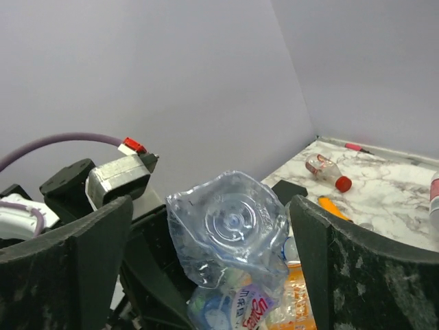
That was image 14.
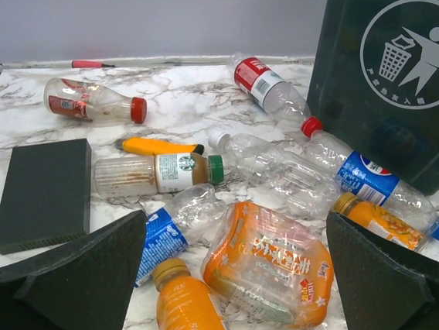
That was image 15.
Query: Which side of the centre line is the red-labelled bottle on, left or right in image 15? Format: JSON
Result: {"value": "left"}
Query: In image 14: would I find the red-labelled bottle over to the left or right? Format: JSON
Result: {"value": "right"}
